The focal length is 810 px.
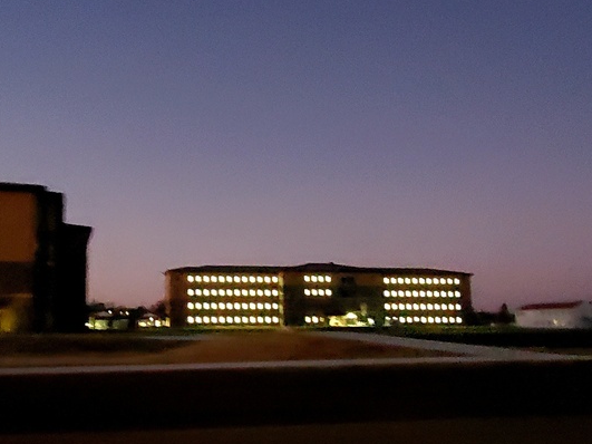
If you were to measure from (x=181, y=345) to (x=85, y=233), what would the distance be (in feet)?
83.8

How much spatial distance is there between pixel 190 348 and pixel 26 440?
14.7m

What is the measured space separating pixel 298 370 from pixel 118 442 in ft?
9.28

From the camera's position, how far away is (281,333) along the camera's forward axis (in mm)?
30772

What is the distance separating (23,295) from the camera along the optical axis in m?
42.8

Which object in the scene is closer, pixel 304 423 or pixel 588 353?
pixel 304 423

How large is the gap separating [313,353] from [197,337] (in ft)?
49.2

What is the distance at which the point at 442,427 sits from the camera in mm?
11502

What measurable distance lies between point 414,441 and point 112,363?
1349 centimetres

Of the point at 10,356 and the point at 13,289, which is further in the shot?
the point at 13,289

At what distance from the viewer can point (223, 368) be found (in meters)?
12.1

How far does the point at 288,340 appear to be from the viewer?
950 inches

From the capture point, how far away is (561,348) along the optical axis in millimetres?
39568

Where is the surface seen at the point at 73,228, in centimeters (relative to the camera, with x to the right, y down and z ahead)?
(-1455, 40, 5309)

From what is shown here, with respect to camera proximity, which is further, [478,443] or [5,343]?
[5,343]

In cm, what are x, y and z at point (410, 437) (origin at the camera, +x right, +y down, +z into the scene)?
(156, 294, 1108)

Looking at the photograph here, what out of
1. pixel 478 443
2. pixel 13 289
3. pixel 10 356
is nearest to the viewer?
pixel 478 443

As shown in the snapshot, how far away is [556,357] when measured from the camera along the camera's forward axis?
13.4 metres

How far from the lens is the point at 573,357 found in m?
13.1

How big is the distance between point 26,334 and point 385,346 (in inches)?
1022

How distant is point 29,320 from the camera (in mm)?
42885

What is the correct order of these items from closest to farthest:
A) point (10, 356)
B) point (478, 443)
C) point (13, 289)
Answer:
point (478, 443)
point (10, 356)
point (13, 289)

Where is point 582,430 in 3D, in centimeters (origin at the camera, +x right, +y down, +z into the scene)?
(406, 294, 1150)
